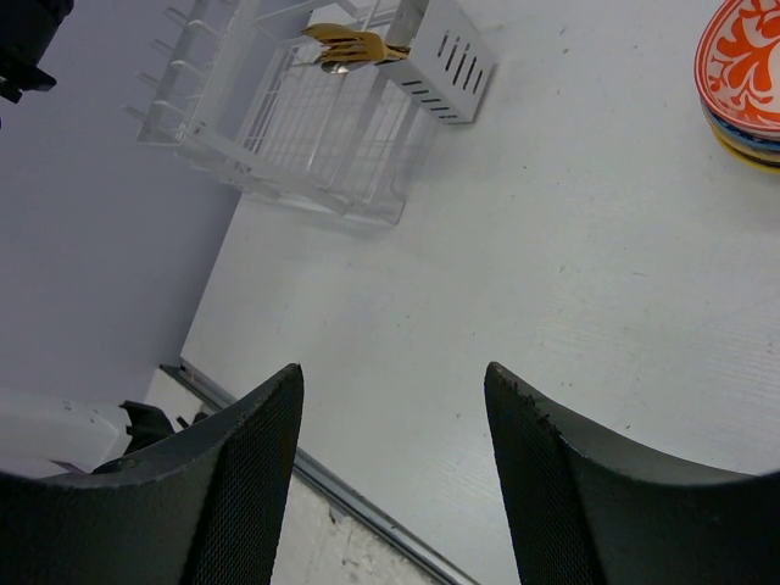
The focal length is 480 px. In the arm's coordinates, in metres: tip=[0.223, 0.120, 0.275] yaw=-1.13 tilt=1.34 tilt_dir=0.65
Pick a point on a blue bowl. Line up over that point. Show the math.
Blue bowl: at (757, 143)
Going straight down, the gripper lands at: (646, 434)
Error right in the picture ~ 0.107 m
Error up in the picture ~ 0.135 m
Picture right, in the arm's axes = (cos(yaw), sin(yaw)) = (cos(-1.13), sin(-1.13)) = (0.427, -0.904)
Picture up, in the arm's axes = (-sin(yaw), cos(yaw)) = (0.904, 0.427)
Move = error right * picture right + error up * picture up = 0.107 * (0.427, -0.904) + 0.135 * (0.904, 0.427) = (0.168, -0.039) m
Target = tip + move = (0.223, 0.120) + (0.168, -0.039) = (0.391, 0.081) m
Distance to move = sqrt(0.168**2 + (-0.039)**2) = 0.172 m
Lined up before the move (within 0.02 m)? 0.172 >= 0.02, so no
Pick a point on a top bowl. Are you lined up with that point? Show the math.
Top bowl: at (737, 60)
Going straight down, the gripper lands at: (646, 434)
Error right in the picture ~ 0.112 m
Error up in the picture ~ 0.197 m
Picture right, in the arm's axes = (cos(yaw), sin(yaw)) = (cos(-1.13), sin(-1.13)) = (0.427, -0.904)
Picture up, in the arm's axes = (-sin(yaw), cos(yaw)) = (0.904, 0.427)
Move = error right * picture right + error up * picture up = 0.112 * (0.427, -0.904) + 0.197 * (0.904, 0.427) = (0.226, -0.017) m
Target = tip + move = (0.223, 0.120) + (0.226, -0.017) = (0.449, 0.103) m
Distance to move = sqrt(0.226**2 + (-0.017)**2) = 0.227 m
Lined up (within 0.02 m)? 0.227 >= 0.02, so no
